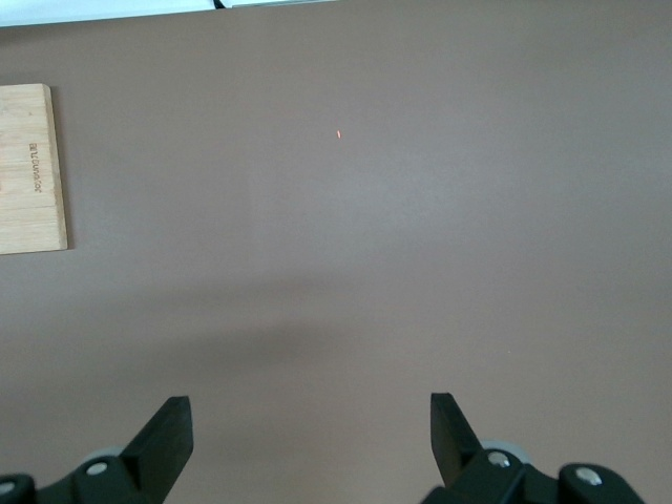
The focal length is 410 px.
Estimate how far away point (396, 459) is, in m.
0.618
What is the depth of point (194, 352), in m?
0.607
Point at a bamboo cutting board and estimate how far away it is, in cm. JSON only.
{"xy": [32, 198], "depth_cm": 57.9}
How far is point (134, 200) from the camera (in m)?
0.595
